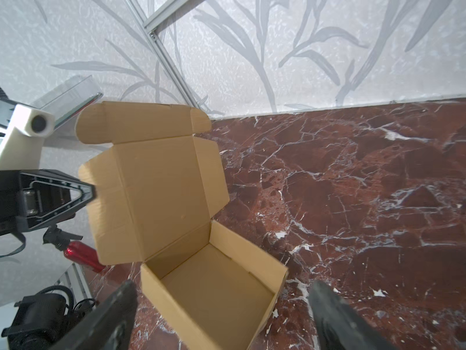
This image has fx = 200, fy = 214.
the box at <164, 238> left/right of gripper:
left
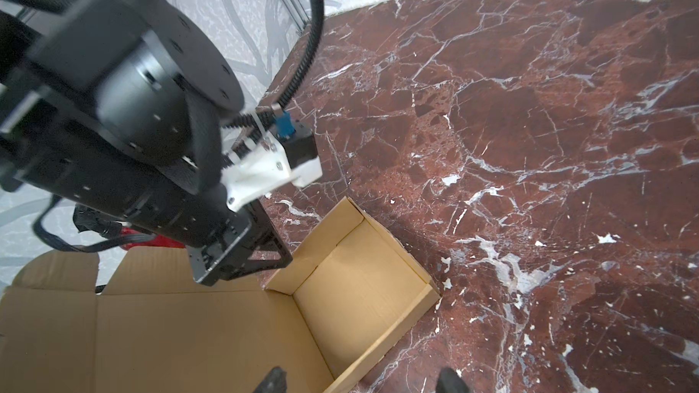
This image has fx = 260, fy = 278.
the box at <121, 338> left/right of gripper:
left
